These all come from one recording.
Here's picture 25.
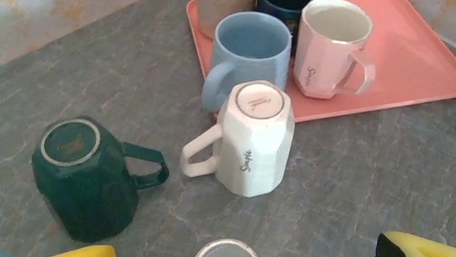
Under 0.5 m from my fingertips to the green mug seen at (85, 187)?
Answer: Yes.
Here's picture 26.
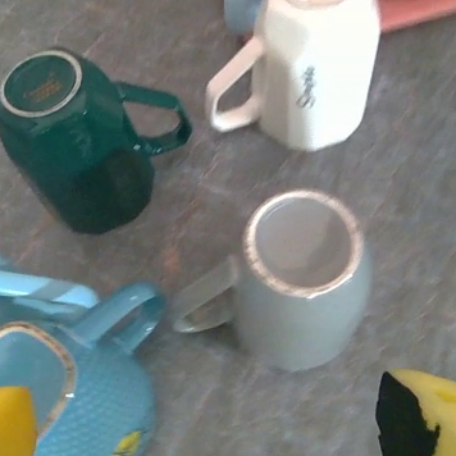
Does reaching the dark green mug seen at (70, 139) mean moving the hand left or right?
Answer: left
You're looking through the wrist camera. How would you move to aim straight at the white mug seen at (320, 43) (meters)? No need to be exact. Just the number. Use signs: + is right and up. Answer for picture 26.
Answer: (0.07, 0.03)
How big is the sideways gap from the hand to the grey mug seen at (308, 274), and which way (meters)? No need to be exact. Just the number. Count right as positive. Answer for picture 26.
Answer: 0.05
